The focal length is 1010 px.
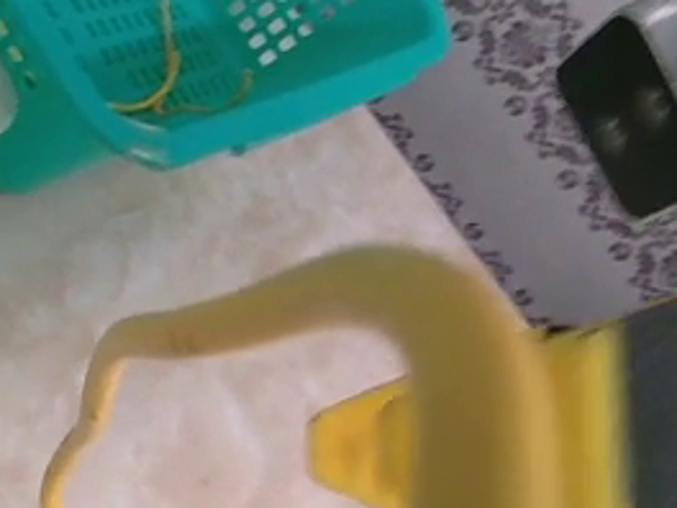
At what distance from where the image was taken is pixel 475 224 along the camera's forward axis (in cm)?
73.0

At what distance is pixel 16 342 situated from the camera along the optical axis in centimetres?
37.9

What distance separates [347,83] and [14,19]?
160 mm

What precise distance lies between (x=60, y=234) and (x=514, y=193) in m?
0.37

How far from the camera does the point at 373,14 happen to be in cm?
51.9

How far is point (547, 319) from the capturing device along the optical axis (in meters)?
0.74

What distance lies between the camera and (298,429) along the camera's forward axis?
47.3 cm

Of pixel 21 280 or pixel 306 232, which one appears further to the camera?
pixel 306 232

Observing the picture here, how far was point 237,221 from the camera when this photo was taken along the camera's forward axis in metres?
0.50

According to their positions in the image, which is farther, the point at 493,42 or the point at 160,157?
the point at 493,42

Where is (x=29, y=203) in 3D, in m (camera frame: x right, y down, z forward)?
(-0.130, -0.021, 0.413)

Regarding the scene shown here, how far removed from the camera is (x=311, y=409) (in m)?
0.49

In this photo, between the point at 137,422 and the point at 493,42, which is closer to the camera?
the point at 137,422

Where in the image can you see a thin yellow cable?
[468,432]

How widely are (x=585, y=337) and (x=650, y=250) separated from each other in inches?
22.29

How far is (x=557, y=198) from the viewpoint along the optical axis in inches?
27.46

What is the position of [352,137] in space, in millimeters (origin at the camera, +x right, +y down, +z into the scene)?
(7, -69, 609)

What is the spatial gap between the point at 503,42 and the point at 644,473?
0.55 meters
